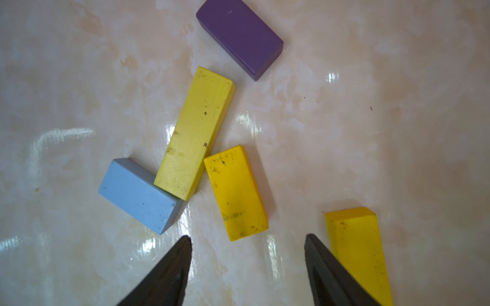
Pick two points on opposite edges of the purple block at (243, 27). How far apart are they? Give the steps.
True size ≈ 3.2 cm
Edge pixels: (223, 48), (256, 15)
Size in pixels = √((256 - 223)² + (48 - 15)²) = 47 px
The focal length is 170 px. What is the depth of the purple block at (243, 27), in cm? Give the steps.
Distance from the camera = focal length · true size / size in pixels = 170 · 3.2 / 47 = 11.6 cm
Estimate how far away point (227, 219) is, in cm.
12.7
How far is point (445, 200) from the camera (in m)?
0.126
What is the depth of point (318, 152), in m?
0.134
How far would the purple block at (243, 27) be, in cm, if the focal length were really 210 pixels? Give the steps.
Distance from the camera = focal length · true size / size in pixels = 210 · 3.2 / 47 = 14.3 cm
